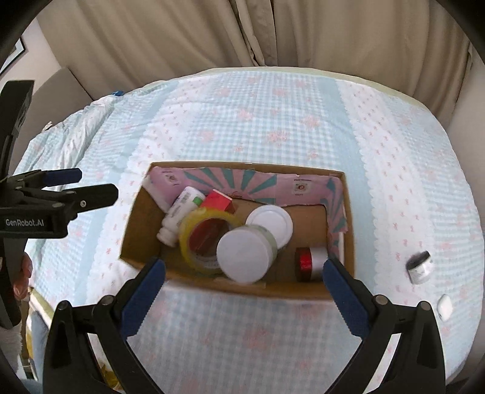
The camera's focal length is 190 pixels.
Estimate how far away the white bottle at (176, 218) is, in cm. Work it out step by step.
Physical size ≈ 10.7 cm
Opposite edges: (162, 243), (195, 188)
Apparent size = √((195 − 162)² + (243 − 188)²) = 64 px
Distance from the camera = focal length × physical size / apparent size = 190 × 10.7 / 64 = 31.8 cm
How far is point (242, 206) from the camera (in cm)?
32.6
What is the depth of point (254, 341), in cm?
22.7
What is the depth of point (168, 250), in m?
0.310
